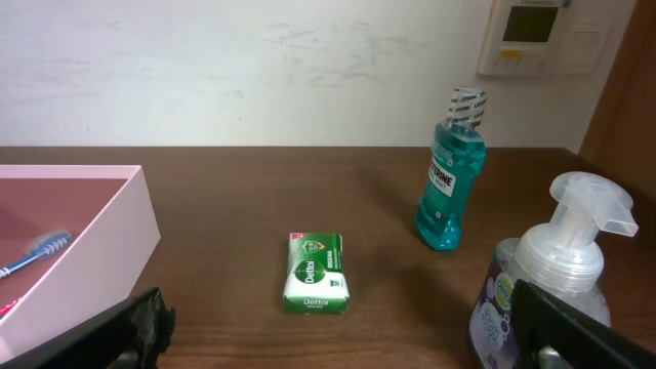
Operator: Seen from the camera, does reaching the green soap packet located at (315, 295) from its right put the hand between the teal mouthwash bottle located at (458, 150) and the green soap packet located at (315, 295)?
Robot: yes
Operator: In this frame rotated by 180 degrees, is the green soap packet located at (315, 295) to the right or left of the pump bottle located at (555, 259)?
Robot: right
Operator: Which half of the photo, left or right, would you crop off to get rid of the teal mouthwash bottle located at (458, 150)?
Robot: right
